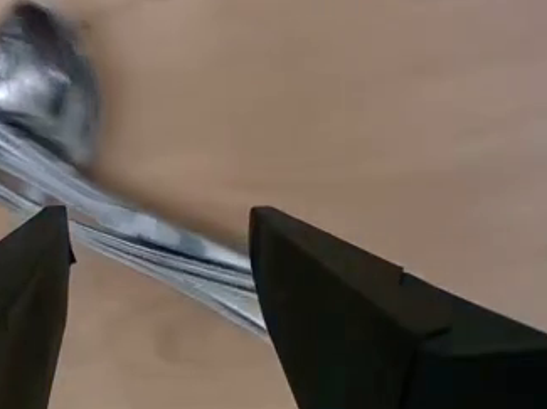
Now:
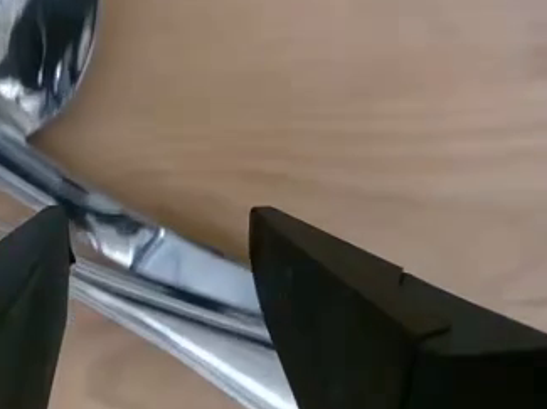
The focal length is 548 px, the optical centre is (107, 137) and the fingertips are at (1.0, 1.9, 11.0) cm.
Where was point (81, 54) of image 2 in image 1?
[86, 116]
